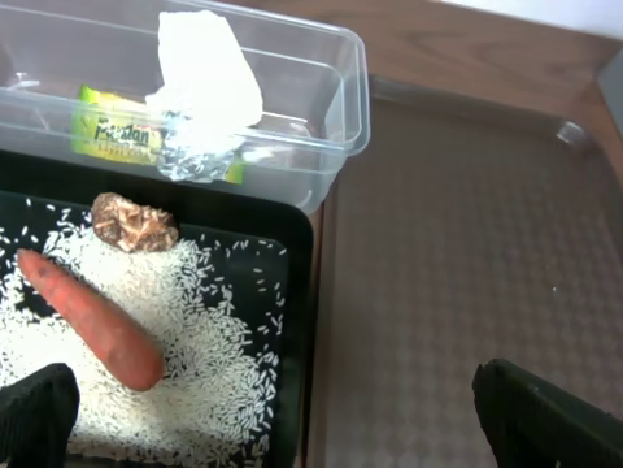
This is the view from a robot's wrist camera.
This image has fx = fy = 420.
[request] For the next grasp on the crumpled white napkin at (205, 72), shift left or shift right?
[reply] left
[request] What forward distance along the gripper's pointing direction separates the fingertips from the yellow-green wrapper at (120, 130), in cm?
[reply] 19.5
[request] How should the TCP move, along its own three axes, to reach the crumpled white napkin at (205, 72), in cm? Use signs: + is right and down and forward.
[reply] (-5.9, -4.0, 29.7)
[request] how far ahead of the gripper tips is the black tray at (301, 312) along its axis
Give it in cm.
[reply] 16.0
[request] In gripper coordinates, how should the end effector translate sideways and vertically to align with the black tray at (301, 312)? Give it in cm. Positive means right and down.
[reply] (1.6, 9.9)
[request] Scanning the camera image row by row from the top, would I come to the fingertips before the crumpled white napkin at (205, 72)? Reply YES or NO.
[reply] NO
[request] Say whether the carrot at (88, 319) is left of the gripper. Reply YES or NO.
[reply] YES
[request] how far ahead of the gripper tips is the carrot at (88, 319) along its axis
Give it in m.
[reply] 0.138
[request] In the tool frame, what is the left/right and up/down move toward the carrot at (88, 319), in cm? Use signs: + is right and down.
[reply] (-11.6, 8.8)
